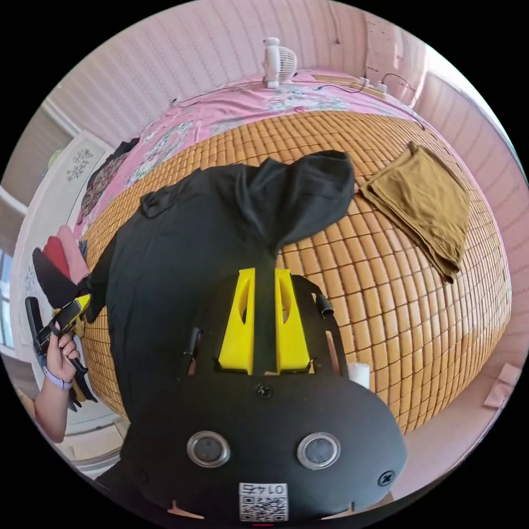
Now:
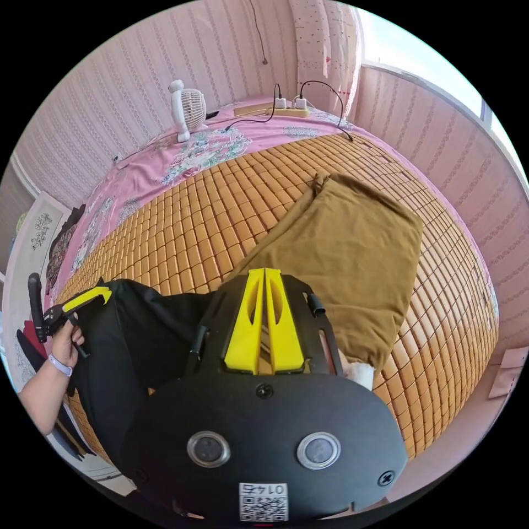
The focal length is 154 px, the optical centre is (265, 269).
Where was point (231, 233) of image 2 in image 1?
[363, 155]
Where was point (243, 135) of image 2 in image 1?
[338, 97]
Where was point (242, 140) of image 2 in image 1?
[340, 101]
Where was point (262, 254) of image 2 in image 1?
[393, 171]
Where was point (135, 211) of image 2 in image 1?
[240, 125]
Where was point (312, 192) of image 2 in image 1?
[410, 151]
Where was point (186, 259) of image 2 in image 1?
hidden
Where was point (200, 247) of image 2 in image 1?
hidden
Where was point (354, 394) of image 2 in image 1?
on the gripper
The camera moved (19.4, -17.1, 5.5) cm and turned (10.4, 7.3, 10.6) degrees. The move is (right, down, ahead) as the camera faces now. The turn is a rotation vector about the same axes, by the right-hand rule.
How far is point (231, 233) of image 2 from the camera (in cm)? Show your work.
Match in image 1: (363, 155)
Lens distortion: too large to triangulate
Depth ≈ 25.5 cm
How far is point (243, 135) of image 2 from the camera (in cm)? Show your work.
Match in image 1: (338, 97)
Lens distortion: too large to triangulate
Depth ≈ 43.0 cm
